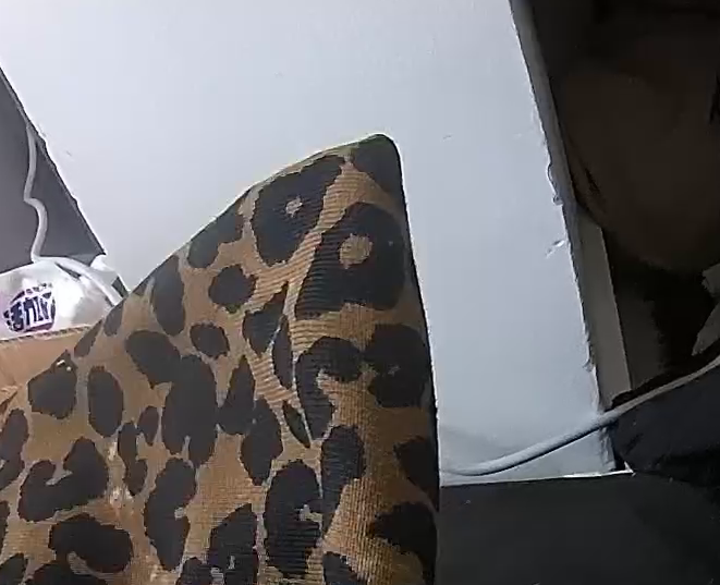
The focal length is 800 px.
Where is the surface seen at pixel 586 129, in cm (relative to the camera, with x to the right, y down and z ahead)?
(18.0, -13.8, 63.1)

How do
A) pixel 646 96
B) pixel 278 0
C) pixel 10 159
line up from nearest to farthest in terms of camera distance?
pixel 278 0 → pixel 646 96 → pixel 10 159

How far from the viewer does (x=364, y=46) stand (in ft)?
1.123

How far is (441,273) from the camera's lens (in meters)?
0.399

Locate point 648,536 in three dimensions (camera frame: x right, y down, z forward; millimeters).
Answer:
(151, 123, 387)

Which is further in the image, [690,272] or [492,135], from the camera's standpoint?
[690,272]

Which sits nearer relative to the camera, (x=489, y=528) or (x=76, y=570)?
(x=76, y=570)

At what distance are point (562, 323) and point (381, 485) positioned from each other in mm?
320

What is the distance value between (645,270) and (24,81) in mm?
495

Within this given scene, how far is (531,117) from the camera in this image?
352 millimetres

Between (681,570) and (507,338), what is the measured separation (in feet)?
0.493

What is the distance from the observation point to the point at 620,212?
2.062ft

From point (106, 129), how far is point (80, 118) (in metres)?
0.015

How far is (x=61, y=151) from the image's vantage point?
0.383m

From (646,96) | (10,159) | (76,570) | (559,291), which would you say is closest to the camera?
(76,570)

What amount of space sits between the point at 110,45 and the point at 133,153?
0.184ft

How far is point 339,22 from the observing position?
1.110 feet

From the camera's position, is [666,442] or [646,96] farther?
[646,96]

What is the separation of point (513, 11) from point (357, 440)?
275 mm

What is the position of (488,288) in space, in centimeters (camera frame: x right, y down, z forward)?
(6.4, -0.3, 40.1)

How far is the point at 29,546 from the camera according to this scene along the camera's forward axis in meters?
0.189

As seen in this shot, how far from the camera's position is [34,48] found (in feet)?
1.167

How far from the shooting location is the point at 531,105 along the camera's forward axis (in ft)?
1.146
